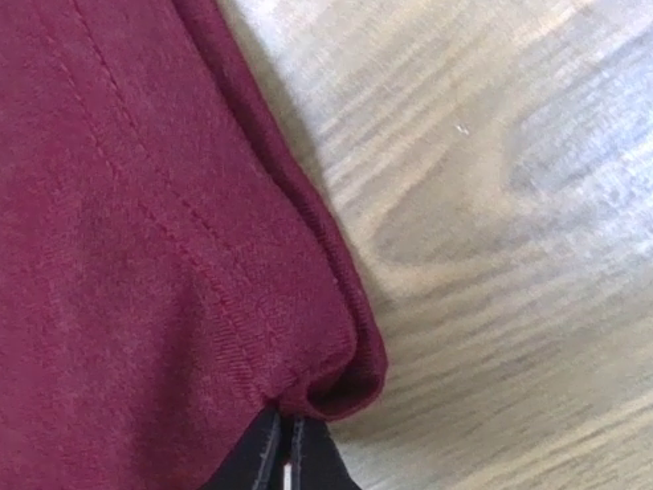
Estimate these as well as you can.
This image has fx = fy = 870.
Prompt: Give me the range from the camera to the point at (421, 481).
(A) 40.0cm
(B) 9.4cm
(C) 24.7cm
(D) 15.3cm
Response: D

Prompt: how far is the point at (421, 481) from the point at (567, 147) in real life
(A) 22.3cm
(B) 6.4cm
(C) 11.9cm
(D) 3.4cm
Response: B

Prompt: Please tell me the depth of the point at (32, 448) as seen from the camera.
(A) 32.4cm
(B) 15.9cm
Response: B

Prompt: Calculate the distance from the point at (129, 187) to the point at (113, 129). Give it in centimeters.
Response: 1.0cm

